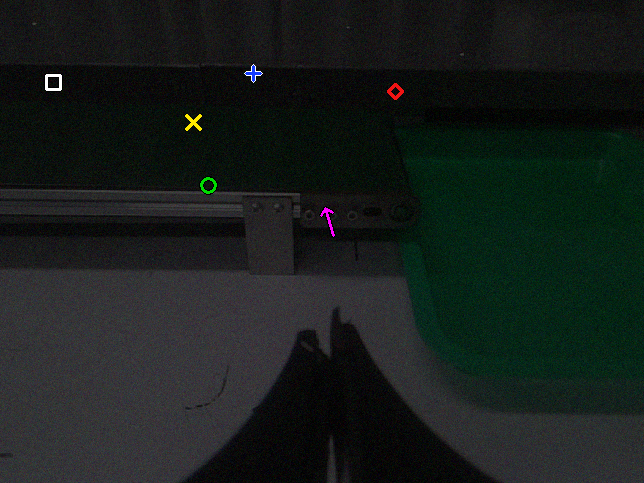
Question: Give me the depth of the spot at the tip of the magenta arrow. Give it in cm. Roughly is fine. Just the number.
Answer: 33

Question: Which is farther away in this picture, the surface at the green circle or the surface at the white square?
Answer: surface at the white square

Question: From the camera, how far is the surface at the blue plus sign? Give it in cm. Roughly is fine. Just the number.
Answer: 48

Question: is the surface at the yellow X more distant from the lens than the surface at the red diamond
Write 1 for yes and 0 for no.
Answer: 0

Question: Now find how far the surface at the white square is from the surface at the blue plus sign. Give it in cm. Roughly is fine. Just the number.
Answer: 19

